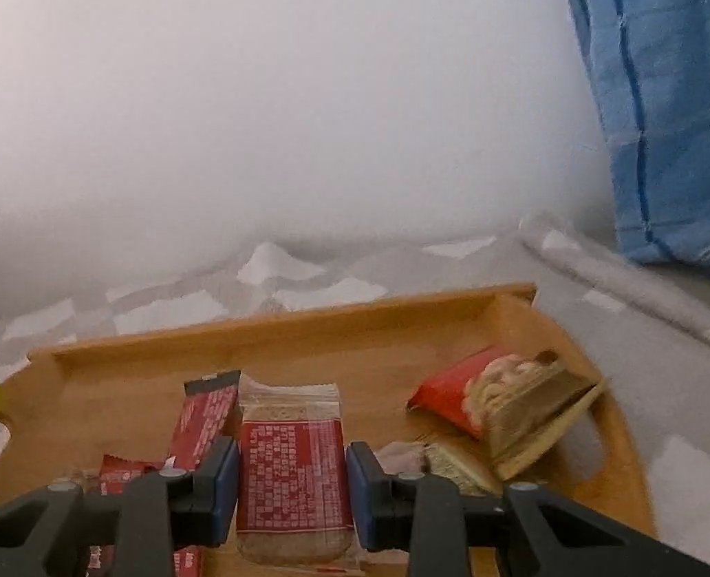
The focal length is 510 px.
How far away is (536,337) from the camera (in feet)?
0.88

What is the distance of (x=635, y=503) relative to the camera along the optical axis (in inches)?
6.27

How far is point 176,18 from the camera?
1.360 ft

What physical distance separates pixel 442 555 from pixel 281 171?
46.1 cm

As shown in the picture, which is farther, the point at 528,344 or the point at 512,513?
the point at 528,344

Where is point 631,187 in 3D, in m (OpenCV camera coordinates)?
(0.266, -0.099, 0.434)

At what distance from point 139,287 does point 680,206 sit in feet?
1.82

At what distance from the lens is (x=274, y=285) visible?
0.42 metres

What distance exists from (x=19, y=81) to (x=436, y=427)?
51.5cm

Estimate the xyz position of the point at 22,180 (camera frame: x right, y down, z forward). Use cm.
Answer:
(-36.4, -12.8, 47.7)

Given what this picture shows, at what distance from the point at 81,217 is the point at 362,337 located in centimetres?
36.7

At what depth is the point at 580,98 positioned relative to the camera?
452 mm

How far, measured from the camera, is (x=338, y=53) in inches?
17.29

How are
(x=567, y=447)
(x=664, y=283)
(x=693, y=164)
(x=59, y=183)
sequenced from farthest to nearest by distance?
(x=59, y=183) > (x=693, y=164) > (x=664, y=283) > (x=567, y=447)

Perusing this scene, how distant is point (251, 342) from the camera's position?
331 millimetres

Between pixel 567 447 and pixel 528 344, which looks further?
pixel 528 344

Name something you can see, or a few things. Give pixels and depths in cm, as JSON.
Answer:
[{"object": "red label", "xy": [293, 481], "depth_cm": 12.3}]

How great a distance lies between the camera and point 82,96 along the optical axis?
442 mm
